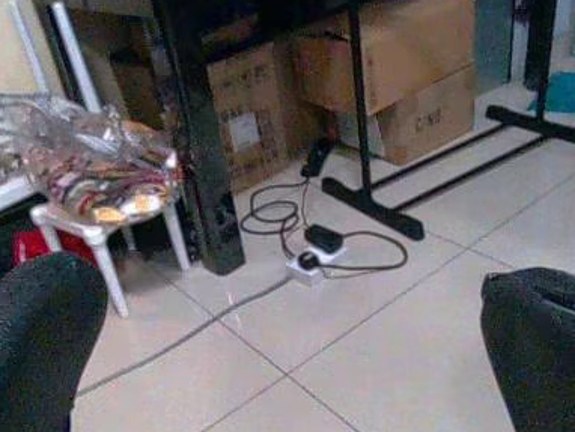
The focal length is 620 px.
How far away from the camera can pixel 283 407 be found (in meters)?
1.116

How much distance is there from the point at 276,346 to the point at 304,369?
89mm

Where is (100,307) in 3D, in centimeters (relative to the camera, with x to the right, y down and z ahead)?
(-3.2, 1.6, 10.3)

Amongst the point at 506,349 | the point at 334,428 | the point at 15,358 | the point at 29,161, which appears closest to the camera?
the point at 15,358

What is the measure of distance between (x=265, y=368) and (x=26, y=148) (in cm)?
71.8

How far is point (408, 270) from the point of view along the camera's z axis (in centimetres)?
138.9

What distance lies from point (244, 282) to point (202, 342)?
202mm

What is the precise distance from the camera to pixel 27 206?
4.818 ft

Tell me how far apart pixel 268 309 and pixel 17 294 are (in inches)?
50.43

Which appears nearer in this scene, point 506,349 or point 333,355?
point 506,349

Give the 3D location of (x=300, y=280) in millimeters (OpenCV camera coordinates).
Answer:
(28, 150, 1410)

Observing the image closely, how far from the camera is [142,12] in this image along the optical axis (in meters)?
1.189

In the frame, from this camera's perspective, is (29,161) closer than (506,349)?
No

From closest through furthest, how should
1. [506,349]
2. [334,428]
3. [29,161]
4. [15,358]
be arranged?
[15,358], [506,349], [334,428], [29,161]

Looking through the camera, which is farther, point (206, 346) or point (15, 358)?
point (206, 346)

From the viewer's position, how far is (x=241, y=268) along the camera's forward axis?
4.856 feet

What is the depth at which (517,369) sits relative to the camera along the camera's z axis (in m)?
0.093

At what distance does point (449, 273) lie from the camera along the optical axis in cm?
136.5

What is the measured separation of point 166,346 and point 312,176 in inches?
28.28

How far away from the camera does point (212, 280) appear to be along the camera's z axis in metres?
1.455

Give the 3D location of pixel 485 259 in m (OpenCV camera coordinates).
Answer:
(0.434, 0.098, 1.383)

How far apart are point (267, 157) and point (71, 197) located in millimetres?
686

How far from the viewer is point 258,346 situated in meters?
1.251
